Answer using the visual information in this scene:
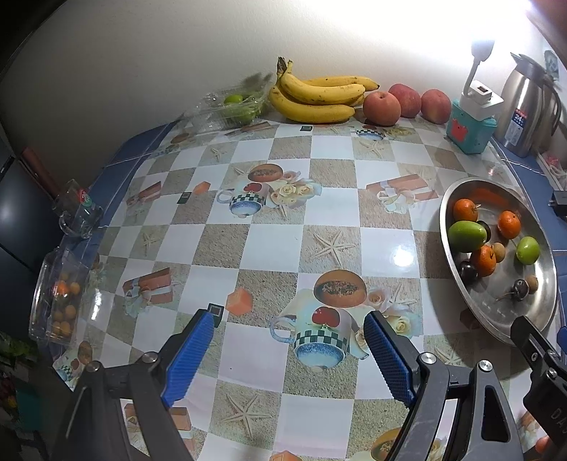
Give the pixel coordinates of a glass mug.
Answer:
(78, 209)

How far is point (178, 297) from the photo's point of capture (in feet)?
0.771

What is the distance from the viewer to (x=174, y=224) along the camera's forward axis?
30.4cm

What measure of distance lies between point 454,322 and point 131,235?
46.8 centimetres

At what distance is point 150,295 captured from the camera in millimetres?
242

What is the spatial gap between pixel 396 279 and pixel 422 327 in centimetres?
5.8

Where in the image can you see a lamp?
(471, 127)

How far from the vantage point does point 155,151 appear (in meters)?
0.458

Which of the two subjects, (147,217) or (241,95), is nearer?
(147,217)

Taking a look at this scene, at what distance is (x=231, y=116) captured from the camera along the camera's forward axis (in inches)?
16.21

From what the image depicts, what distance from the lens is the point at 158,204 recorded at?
13.32 inches

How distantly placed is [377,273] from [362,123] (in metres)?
0.304

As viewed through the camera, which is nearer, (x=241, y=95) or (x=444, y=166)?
(x=444, y=166)

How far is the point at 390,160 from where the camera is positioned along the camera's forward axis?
301 millimetres

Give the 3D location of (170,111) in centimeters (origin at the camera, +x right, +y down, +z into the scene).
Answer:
(-33.5, -36.4, 53.5)

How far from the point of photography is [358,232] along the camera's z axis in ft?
0.802

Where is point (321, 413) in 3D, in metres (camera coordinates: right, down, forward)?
(0.033, 0.161, 0.145)

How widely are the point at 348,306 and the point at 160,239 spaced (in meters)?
0.269

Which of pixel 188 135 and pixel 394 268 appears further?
pixel 188 135
